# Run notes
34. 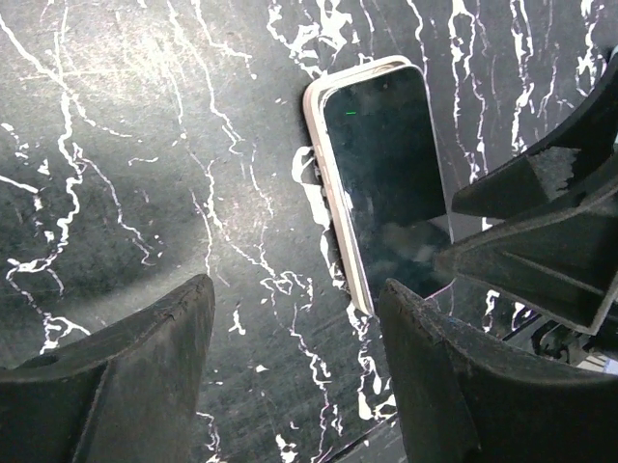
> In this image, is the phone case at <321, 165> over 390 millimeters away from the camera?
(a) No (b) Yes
a
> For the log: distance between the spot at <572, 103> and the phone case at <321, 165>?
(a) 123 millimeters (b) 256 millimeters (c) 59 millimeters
b
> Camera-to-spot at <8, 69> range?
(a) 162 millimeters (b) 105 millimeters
a
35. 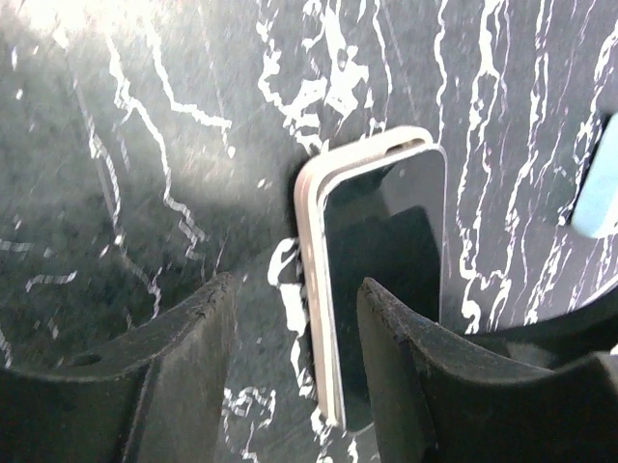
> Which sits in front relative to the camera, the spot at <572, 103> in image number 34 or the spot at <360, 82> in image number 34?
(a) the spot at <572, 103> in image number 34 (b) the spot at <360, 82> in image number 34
b
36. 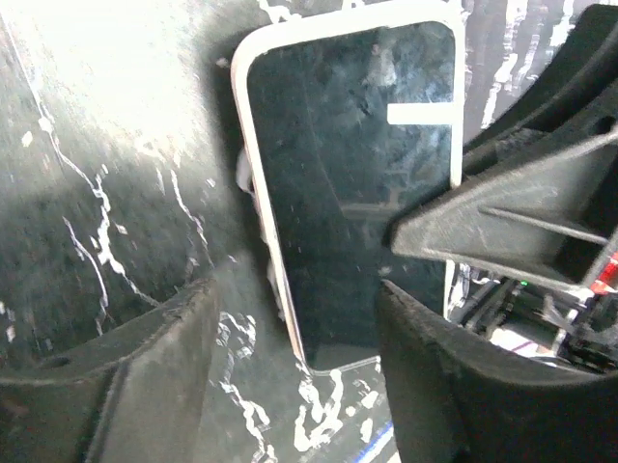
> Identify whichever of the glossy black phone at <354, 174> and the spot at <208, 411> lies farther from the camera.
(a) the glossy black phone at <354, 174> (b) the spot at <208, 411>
b
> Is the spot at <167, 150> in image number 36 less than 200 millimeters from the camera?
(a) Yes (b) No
a
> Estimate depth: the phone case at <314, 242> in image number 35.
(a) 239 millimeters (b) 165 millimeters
b
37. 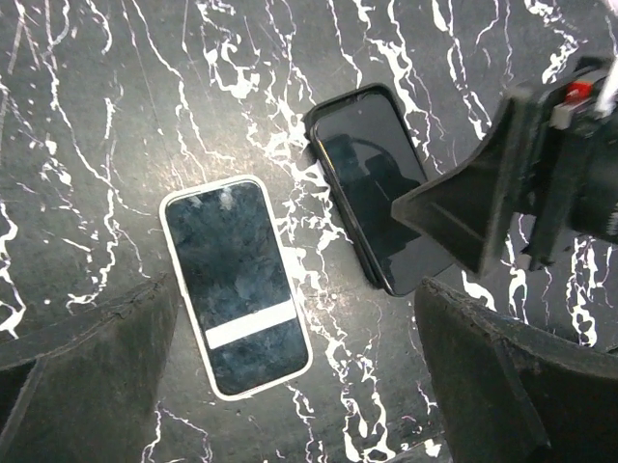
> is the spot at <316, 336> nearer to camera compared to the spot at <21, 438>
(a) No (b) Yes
a
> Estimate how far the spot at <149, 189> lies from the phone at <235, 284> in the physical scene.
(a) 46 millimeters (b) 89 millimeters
b
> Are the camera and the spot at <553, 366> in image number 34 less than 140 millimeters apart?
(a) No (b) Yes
b
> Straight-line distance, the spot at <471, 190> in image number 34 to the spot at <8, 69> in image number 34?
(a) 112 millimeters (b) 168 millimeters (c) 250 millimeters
c
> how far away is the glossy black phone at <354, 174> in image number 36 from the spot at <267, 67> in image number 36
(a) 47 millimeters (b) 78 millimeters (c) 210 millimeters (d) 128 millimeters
a
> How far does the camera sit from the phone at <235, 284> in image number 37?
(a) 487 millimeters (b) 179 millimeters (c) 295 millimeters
c
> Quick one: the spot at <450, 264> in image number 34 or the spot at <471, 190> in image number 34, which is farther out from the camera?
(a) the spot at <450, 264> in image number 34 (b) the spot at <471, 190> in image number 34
b
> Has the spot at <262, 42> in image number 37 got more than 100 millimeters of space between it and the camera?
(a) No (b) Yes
b
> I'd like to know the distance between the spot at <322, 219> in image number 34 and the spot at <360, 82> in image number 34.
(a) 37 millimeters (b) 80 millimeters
b
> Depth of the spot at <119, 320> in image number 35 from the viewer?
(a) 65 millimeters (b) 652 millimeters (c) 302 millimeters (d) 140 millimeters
d
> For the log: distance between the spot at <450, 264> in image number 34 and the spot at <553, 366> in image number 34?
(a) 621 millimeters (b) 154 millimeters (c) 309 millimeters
b
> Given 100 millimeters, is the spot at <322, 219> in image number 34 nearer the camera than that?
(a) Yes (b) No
b
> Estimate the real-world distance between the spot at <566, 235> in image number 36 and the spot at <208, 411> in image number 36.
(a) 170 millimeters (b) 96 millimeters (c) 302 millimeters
a
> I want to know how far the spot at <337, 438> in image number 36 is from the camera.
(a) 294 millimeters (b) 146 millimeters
a
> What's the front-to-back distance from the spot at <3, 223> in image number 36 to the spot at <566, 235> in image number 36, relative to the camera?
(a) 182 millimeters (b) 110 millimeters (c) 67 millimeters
c
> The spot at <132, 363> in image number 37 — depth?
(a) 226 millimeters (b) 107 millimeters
b
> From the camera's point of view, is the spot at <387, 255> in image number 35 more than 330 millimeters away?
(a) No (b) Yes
a
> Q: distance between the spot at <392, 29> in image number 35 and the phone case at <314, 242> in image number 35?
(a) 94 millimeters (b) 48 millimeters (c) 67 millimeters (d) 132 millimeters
a
